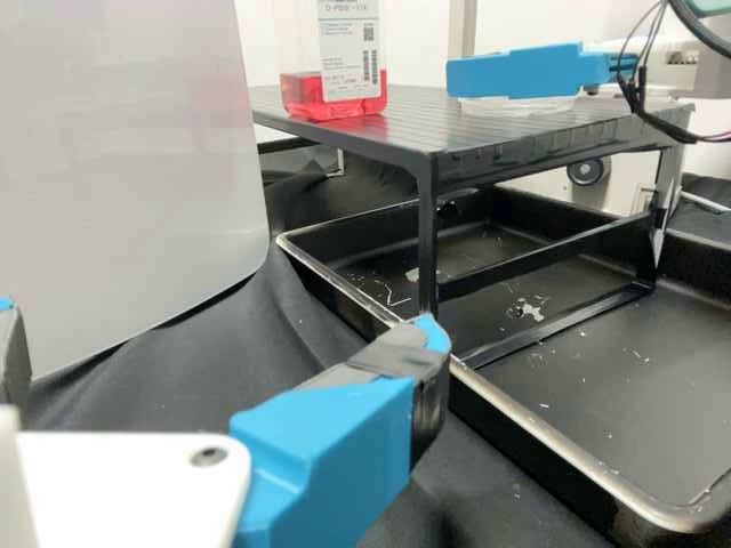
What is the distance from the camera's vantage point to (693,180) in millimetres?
682

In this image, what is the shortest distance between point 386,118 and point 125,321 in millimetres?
256

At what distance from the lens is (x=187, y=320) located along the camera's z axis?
424 millimetres

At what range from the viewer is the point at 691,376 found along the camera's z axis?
338mm

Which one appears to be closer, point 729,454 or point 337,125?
point 729,454

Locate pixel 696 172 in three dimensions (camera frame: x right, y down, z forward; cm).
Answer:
(46.5, -14.4, 72.4)

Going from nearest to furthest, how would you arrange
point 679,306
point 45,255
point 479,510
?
point 479,510
point 45,255
point 679,306

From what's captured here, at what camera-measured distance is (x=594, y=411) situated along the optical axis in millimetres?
313

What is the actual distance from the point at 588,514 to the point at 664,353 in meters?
0.18

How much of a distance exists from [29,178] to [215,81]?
0.15 metres

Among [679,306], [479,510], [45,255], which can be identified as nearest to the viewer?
[479,510]

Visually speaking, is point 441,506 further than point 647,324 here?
No

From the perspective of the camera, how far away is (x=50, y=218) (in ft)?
1.10

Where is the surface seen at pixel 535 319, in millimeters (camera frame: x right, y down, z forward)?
(138, 35, 411)

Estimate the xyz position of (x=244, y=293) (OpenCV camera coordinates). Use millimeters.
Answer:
(-105, 16, 456)

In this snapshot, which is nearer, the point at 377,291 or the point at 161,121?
the point at 161,121

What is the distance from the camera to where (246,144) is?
17.32 inches

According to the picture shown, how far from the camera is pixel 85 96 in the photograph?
0.33 meters

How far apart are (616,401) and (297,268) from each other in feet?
0.86

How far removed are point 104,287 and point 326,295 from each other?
0.16 meters

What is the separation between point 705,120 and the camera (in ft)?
2.34

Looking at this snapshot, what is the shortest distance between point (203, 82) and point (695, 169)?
673 millimetres

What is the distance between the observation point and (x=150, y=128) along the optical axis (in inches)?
14.58
